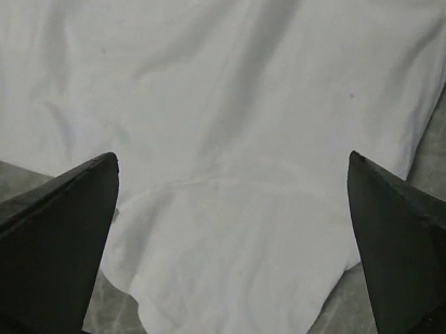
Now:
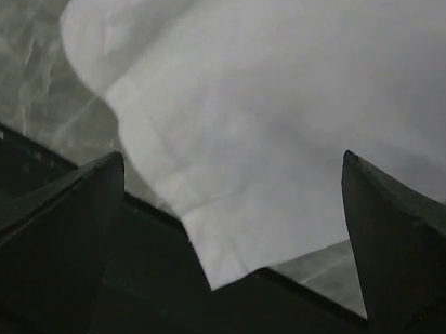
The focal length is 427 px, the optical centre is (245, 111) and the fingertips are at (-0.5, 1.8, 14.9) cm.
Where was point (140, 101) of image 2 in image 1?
[146, 288]
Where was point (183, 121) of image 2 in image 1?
[168, 293]
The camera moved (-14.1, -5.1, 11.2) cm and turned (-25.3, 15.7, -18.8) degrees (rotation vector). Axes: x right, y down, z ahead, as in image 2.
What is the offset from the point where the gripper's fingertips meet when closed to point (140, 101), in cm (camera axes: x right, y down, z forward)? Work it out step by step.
In image 1: (146, 288)
Lens distortion: small
With the camera's turn undone = (146, 288) rotated by (25.3, -15.7, 18.8) degrees = (-3, 38)
Disparity in x = -3 - 140 = -143 px
Pixels from centre = -3 - 245 = -248 px
Depth = (focal length * move right - pixels from centre * move ahead) / disparity = (427 * (-14.1) - (-248) * 11.2) / (-143) = (-6020.7 - (-2777.6)) / (-143) = -3243.1 / (-143) = 22.7 cm
Right of the camera = (x - centre x) * depth / focal length = (140 - 245) * 22.7 / 427 = -5.6 cm
Down from the camera = (y - centre y) * depth / focal length = (101 - 111) * 22.7 / 427 = -0.5 cm
Offset = (right, down, depth) - fingertips = (-5.6, -0.5, 22.7) - (-0.5, 1.8, 14.9) = (-5.1, -2.3, 7.8) cm
Between the fingers? no
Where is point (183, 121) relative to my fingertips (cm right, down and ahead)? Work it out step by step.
In image 1: (168, 293)
Lens distortion: small
With the camera's turn undone = (168, 293) rotated by (25.3, -15.7, 18.8) degrees = (21, 50)
Disparity in x = 21 - 183 = -162 px
Pixels from centre = 21 - 245 = -224 px
Depth = (focal length * move right - pixels from centre * move ahead) / disparity = (427 * (-14.1) - (-224) * 11.2) / (-162) = (-6020.7 - (-2508.8)) / (-162) = -3511.9 / (-162) = 21.7 cm
Right of the camera = (x - centre x) * depth / focal length = (183 - 245) * 21.7 / 427 = -3.2 cm
Down from the camera = (y - centre y) * depth / focal length = (121 - 111) * 21.7 / 427 = 0.5 cm
Offset = (right, down, depth) - fingertips = (-3.2, 0.5, 21.7) - (-0.5, 1.8, 14.9) = (-2.7, -1.3, 6.8) cm
Between the fingers? no
